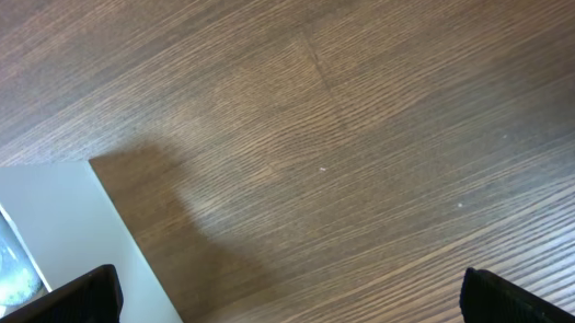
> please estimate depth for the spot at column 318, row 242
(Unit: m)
0.316
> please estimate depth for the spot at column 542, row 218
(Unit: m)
0.288
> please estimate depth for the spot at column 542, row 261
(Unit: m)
0.290
